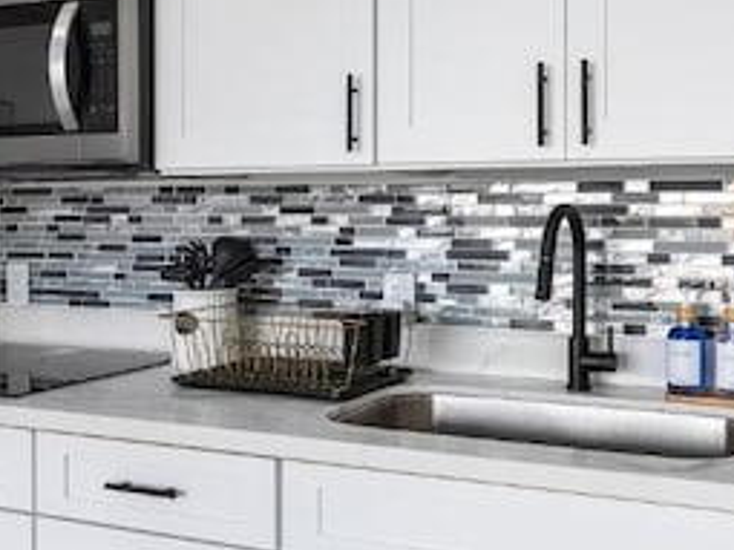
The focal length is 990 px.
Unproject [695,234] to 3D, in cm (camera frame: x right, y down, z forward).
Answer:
(66, -8, 193)

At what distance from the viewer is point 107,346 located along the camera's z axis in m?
2.67

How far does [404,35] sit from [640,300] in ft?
2.36

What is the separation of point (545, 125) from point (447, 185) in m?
0.47

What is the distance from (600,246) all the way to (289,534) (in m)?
0.85

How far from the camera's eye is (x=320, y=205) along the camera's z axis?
2.34 metres

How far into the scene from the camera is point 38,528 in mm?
1937

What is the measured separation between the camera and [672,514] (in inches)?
53.9

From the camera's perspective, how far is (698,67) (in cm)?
161

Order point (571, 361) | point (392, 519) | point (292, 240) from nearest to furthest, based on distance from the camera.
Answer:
point (392, 519), point (571, 361), point (292, 240)

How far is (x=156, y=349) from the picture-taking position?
8.54ft

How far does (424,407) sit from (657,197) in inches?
25.3

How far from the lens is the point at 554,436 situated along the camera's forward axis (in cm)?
195

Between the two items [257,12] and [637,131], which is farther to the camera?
[257,12]

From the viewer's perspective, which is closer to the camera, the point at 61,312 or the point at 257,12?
the point at 257,12

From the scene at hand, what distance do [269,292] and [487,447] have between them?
99 centimetres

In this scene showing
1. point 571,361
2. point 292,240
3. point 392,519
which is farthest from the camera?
point 292,240

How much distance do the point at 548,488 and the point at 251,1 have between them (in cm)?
114

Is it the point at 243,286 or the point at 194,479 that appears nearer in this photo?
the point at 194,479

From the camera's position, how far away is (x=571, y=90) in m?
1.71

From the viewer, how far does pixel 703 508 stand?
1.34m

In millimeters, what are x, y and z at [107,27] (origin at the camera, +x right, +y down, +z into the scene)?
(-542, -525, 2104)

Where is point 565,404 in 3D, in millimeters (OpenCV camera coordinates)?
(389, 250, 1913)
